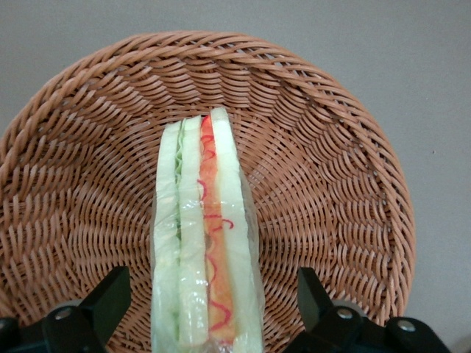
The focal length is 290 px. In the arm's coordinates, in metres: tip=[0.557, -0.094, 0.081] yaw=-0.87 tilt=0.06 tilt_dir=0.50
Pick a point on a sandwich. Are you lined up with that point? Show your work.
Sandwich: pixel (206, 243)
Where the gripper would land: (216, 271)
Offset right in the image ≈ -0.003 m
Offset up in the image ≈ 0.026 m
Image right, in the arm's axes = (cos(yaw), sin(yaw)) = (cos(-0.87), sin(-0.87)) = (0.645, -0.764)
Image up, in the arm's axes = (-sin(yaw), cos(yaw)) = (0.764, 0.645)
Move = offset right * image right + offset up * image up = -0.003 * (0.645, -0.764) + 0.026 * (0.764, 0.645) = (0.018, 0.019) m
Goal = tip + move = (0.557, -0.094) + (0.018, 0.019) = (0.575, -0.075) m
Length of the move = sqrt(0.018^2 + 0.019^2) = 0.026 m
Lined up (within 0.02 m)? 0.026 >= 0.02, so no
